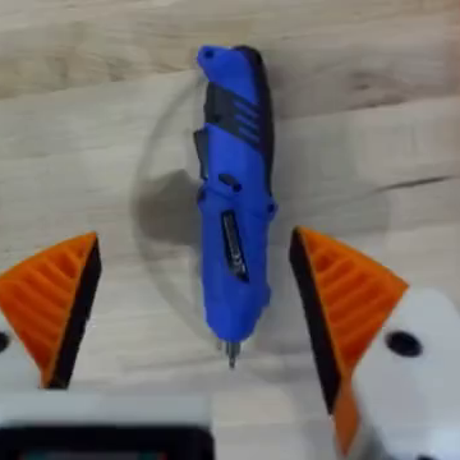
object width the blue screwdriver:
2.1 in
the blue screwdriver real-world length:
8.0 in
